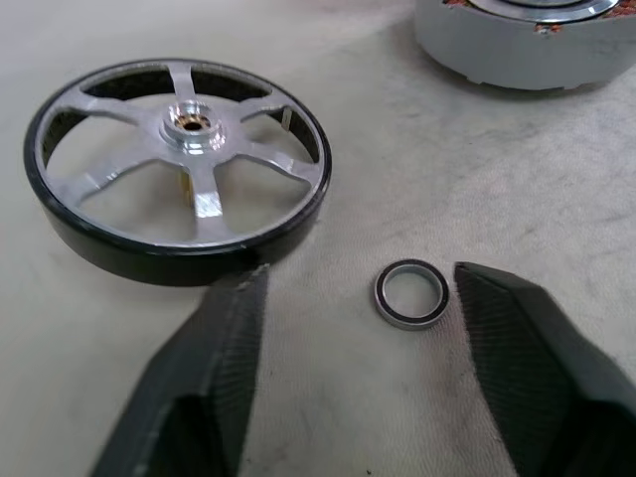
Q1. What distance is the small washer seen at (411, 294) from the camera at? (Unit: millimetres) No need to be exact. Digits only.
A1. 114

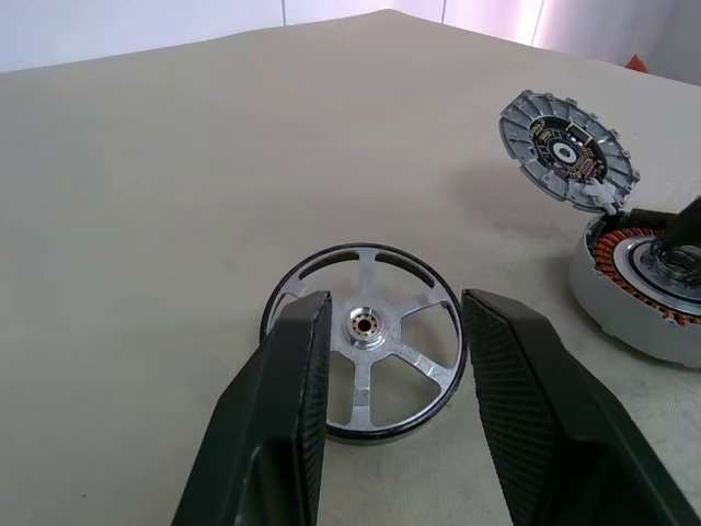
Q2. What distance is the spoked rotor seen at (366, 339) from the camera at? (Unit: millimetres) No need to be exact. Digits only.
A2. 169

